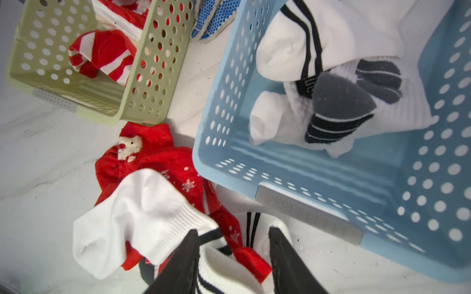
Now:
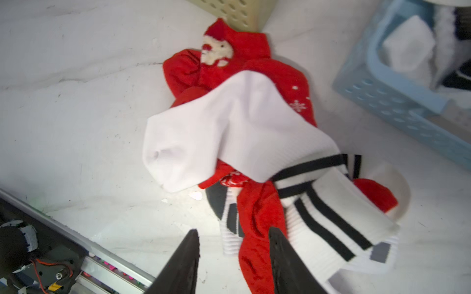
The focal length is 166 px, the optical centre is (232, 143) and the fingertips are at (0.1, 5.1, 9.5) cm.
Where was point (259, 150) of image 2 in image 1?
[153, 236]
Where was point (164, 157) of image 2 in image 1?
[91, 250]
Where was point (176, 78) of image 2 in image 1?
[104, 174]
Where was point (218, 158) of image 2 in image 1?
[128, 245]
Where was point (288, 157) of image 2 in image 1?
[176, 239]
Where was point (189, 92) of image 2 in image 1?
[106, 190]
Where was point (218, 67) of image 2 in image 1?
[128, 162]
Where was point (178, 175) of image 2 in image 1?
[103, 264]
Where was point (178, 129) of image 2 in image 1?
[98, 225]
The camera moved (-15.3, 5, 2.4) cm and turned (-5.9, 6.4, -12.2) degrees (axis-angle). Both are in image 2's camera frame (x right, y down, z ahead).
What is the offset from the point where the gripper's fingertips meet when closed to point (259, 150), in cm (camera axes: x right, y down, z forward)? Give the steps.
Same point in image 1: (153, 236)
Lens distortion: small
Without the rotation = (153, 236) rotated by (5.9, -6.4, 12.2) degrees = (116, 199)
Disparity in x = 116 - 259 = -143 px
Pixels from centre = 116 - 232 = -116 px
Depth = (focal length * move right - pixels from centre * move ahead) / disparity = (166 * (-15.3) - (-116) * 2.4) / (-143) = (-2539.8 - (-278.4)) / (-143) = -2261.4 / (-143) = 15.8 cm
Right of the camera = (x - centre x) * depth / focal length = (259 - 232) * 15.8 / 166 = 2.6 cm
Down from the camera = (y - centre y) * depth / focal length = (150 - 143) * 15.8 / 166 = 0.7 cm
From the fingertips = (right, down, depth) - fingertips = (2.6, 0.7, 15.8) - (0.1, 5.1, 9.5) = (2.5, -4.4, 6.3) cm
Would closing now pinch that exact spot? no
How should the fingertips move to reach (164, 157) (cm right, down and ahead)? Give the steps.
Same point in image 1: (91, 250)
Lens distortion: small
Without the rotation = (91, 250) rotated by (5.9, -6.4, 12.2) degrees = (45, 203)
Disparity in x = 45 - 164 = -119 px
Pixels from centre = 45 - 232 = -187 px
Depth = (focal length * move right - pixels from centre * move ahead) / disparity = (166 * (-15.3) - (-187) * 2.4) / (-119) = (-2539.8 - (-448.8)) / (-119) = -2091 / (-119) = 17.6 cm
Right of the camera = (x - centre x) * depth / focal length = (164 - 232) * 17.6 / 166 = -7.2 cm
Down from the camera = (y - centre y) * depth / focal length = (157 - 143) * 17.6 / 166 = 1.5 cm
From the fingertips = (right, down, depth) - fingertips = (-7.2, 1.5, 17.6) - (0.1, 5.1, 9.5) = (-7.3, -3.6, 8.1) cm
Would closing now pinch that exact spot? no
